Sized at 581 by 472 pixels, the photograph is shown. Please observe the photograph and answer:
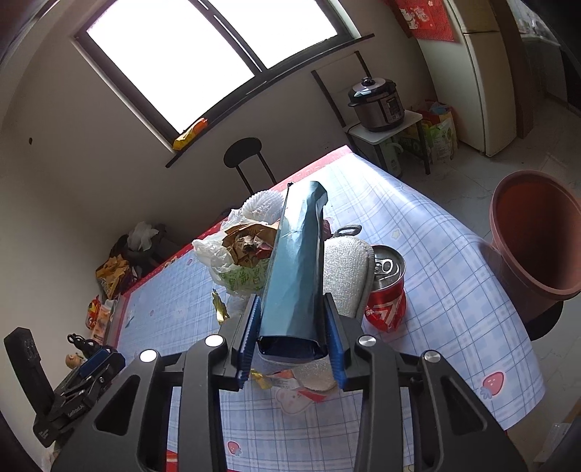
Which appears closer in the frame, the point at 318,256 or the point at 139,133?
the point at 318,256

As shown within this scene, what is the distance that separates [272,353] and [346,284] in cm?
9.2

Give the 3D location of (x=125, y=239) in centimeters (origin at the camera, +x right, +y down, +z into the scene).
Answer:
(-117.6, -1.5, 129.7)

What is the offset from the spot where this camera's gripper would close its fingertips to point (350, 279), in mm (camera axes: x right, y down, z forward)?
(47, -7, 43)

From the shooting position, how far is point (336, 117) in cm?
127.8

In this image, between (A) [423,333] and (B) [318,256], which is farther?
(A) [423,333]

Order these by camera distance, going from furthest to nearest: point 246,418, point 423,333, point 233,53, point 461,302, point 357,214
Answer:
point 233,53 > point 357,214 > point 246,418 > point 423,333 > point 461,302

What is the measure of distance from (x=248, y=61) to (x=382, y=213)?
134.0 centimetres

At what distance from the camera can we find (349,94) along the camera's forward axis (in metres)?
0.991

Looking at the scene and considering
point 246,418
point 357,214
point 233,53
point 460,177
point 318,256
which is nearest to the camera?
point 318,256

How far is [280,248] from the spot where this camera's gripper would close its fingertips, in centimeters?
3.3

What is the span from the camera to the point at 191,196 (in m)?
1.374

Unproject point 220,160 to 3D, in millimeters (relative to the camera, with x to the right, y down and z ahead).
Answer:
(-430, -503, 1284)

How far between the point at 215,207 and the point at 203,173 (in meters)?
0.268

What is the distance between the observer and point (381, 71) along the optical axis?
3.565 ft

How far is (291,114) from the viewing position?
3.973ft

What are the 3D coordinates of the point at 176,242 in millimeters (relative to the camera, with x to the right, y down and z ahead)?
(-844, 6, 1529)

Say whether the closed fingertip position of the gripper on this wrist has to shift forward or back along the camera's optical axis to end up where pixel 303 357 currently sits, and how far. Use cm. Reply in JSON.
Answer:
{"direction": "back", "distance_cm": 3.2}

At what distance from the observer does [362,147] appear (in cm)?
131.1

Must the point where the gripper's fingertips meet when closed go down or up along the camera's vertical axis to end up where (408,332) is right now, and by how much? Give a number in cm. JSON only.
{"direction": "down", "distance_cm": 7.3}

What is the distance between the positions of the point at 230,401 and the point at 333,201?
0.424 m

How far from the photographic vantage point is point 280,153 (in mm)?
1359

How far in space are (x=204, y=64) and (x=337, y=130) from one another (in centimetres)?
98.7

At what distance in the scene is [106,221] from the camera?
126.2cm

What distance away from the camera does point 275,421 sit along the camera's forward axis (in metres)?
0.238

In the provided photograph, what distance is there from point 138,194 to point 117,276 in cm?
57.3
